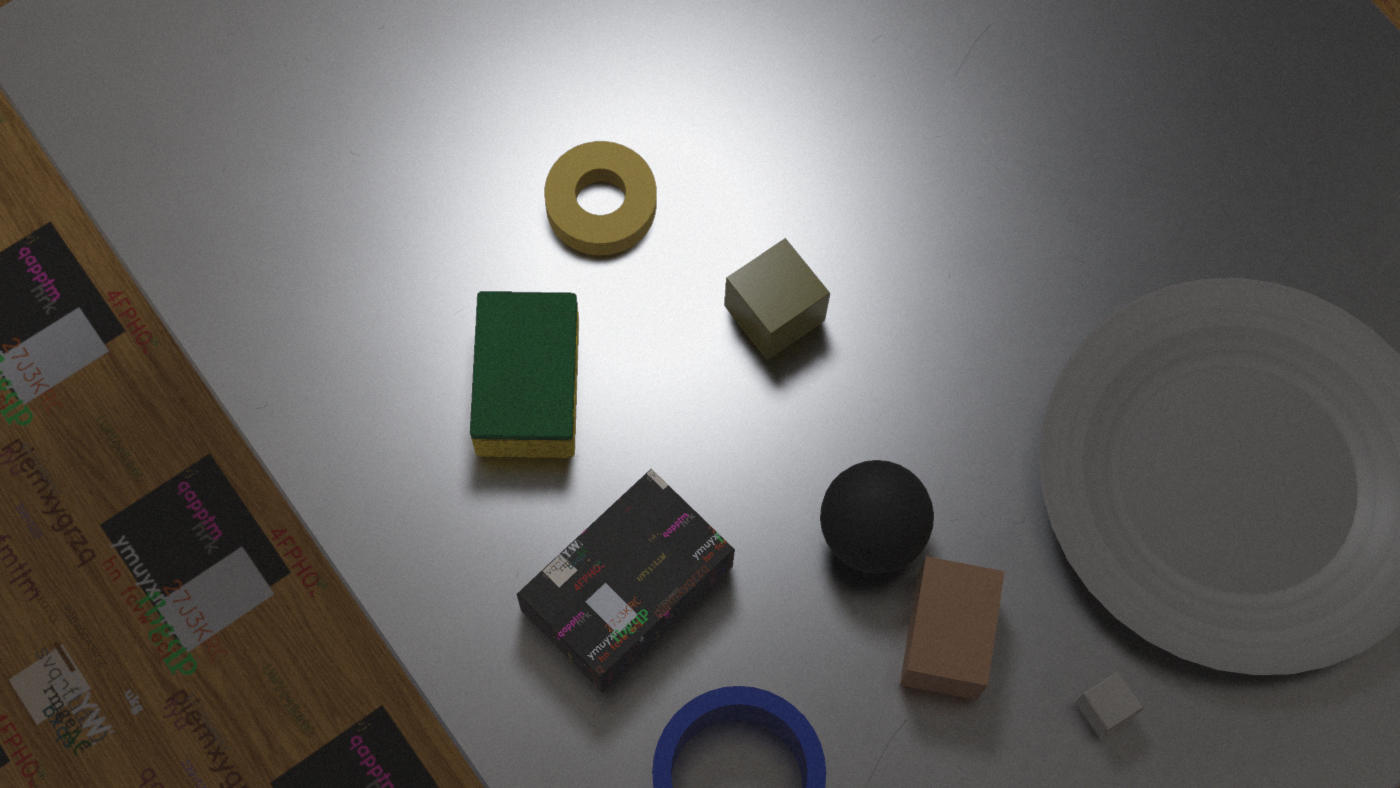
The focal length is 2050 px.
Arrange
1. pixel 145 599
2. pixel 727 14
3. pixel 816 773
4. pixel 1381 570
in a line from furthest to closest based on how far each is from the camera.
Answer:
pixel 145 599
pixel 727 14
pixel 1381 570
pixel 816 773

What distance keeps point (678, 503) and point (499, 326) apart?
0.508ft

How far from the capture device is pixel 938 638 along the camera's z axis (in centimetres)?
117.4

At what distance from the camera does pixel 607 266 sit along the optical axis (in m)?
1.294

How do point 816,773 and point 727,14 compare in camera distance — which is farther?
point 727,14

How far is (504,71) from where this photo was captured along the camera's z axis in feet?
4.397

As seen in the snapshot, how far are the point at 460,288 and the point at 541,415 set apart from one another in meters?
0.120

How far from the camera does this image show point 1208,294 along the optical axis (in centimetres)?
127.3

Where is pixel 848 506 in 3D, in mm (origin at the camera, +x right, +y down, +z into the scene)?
(85, 65, 1180)

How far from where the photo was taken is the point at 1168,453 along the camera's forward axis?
1254 mm

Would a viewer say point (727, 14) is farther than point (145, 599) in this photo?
No

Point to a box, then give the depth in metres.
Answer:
[626, 579], 1.184 metres

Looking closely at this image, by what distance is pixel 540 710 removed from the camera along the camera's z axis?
1.198 meters

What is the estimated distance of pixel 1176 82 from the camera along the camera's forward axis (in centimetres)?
134.6

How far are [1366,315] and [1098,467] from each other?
206 mm

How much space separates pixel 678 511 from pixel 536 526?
0.310 feet

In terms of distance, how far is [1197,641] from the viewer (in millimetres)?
1200

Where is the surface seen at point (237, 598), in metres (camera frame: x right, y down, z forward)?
(-0.431, 0.191, 1.913)

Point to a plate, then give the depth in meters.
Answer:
(1232,475), 1.250 meters
